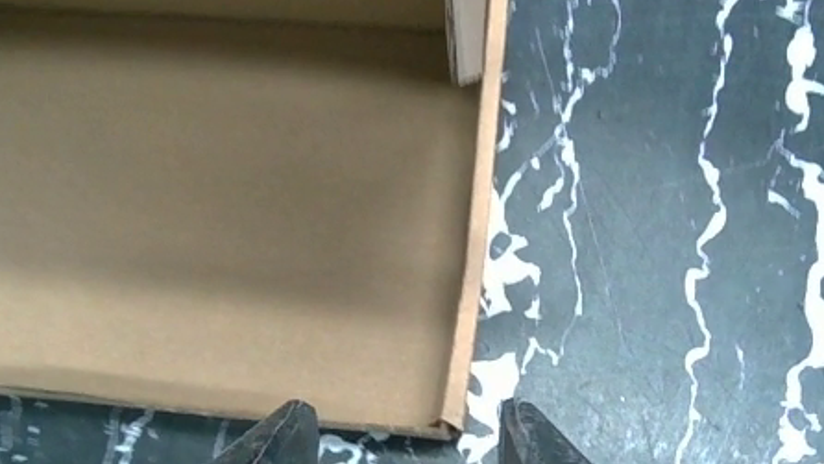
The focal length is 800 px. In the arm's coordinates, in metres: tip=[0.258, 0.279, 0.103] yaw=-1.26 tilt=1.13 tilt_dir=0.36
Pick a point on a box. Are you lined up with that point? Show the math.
Box: pixel (122, 206)
Going straight down, the gripper lands at: (444, 460)
Gap right in the picture ≈ -0.101 m
Gap up in the picture ≈ 0.081 m
Picture right, in the arm's axes = (cos(yaw), sin(yaw)) = (cos(-1.26), sin(-1.26)) = (0.306, -0.952)
Picture up, in the arm's axes = (-sin(yaw), cos(yaw)) = (0.952, 0.306)
Move = gap right × picture right + gap up × picture up = -0.101 × (0.306, -0.952) + 0.081 × (0.952, 0.306) = (0.046, 0.121) m
Goal = tip + move = (0.258, 0.279) + (0.046, 0.121) = (0.304, 0.400) m
Length of the move = √(0.046² + 0.121²) = 0.129 m
Lined up (within 0.02 m)? 0.129 ≥ 0.02, so no
